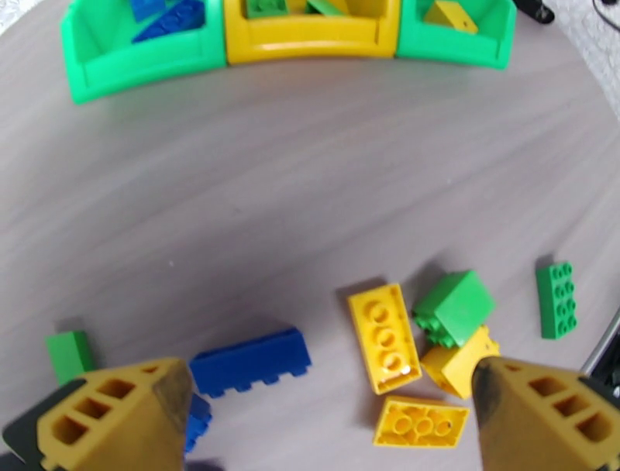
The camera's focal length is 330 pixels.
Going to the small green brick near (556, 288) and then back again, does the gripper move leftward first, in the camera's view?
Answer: No.
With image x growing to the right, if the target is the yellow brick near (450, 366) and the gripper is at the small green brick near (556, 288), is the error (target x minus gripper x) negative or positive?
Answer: Negative.
